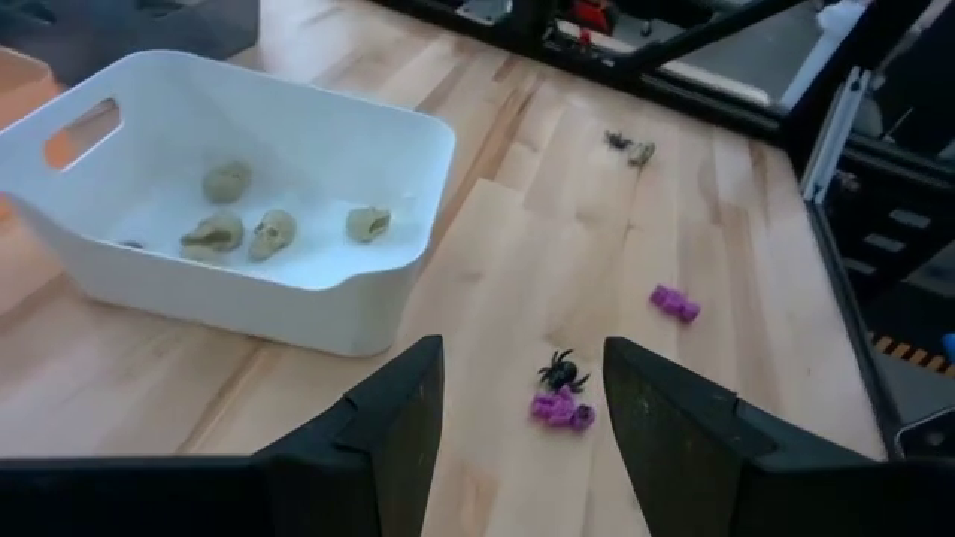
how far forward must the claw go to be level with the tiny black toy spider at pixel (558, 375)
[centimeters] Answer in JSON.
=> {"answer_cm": 14.8}
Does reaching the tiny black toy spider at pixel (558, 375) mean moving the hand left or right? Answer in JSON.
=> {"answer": "right"}
